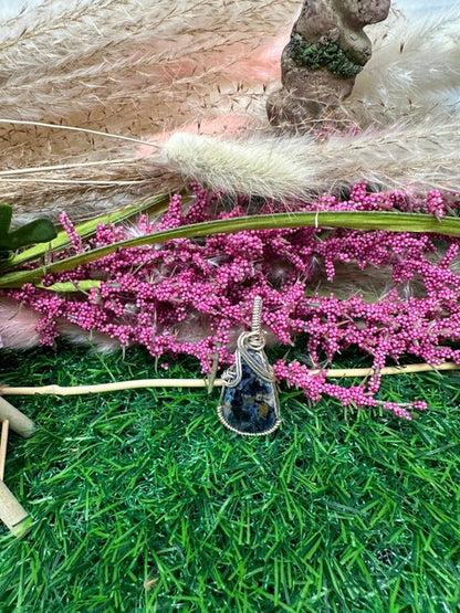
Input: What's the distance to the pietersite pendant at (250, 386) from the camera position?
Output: Around 25.4 centimeters.
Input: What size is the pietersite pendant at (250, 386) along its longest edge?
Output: Around 4.6 centimeters.
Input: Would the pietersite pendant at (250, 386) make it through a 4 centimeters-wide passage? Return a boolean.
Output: True
